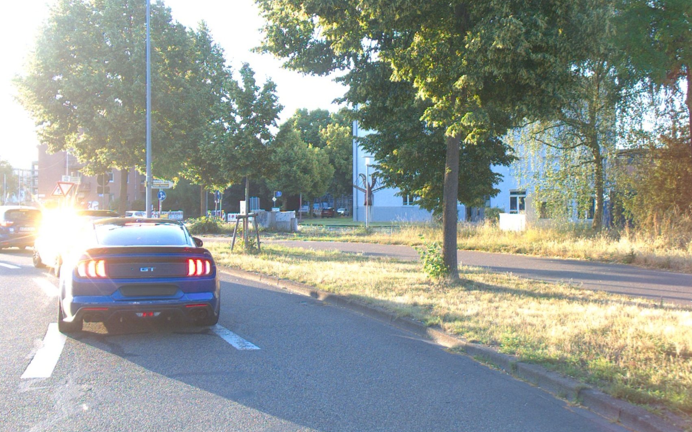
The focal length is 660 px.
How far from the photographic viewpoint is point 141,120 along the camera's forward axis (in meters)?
25.8

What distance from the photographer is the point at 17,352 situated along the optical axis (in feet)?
21.2

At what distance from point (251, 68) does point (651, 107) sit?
16.9 meters

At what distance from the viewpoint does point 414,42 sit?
1056 centimetres

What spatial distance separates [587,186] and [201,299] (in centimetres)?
2077

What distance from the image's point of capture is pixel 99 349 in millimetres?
6670

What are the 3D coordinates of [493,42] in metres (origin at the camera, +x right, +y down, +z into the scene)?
(2.12, -2.38, 9.41)

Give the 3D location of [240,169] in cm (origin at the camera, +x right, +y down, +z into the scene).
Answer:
(-329, -139, 2044)

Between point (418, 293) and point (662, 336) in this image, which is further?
point (418, 293)

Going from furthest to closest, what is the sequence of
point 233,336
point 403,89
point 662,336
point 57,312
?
point 403,89 → point 57,312 → point 233,336 → point 662,336

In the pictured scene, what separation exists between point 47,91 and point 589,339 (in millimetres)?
24051

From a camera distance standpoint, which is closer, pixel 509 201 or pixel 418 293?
pixel 418 293

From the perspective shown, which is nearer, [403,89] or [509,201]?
[403,89]

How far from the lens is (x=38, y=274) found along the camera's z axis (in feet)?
46.2

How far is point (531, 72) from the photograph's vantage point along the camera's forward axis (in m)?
10.1

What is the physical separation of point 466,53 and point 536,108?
4.87 ft

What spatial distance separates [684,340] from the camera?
18.0ft

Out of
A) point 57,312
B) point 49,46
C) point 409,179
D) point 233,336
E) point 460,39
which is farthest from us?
point 409,179

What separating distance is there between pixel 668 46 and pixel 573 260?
5.19 m

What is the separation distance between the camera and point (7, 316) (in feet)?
28.3

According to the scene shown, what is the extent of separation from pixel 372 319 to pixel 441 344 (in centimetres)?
182

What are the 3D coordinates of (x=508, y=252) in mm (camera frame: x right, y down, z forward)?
(4638, 1003, 18752)

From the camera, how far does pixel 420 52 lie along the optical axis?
10.3 metres
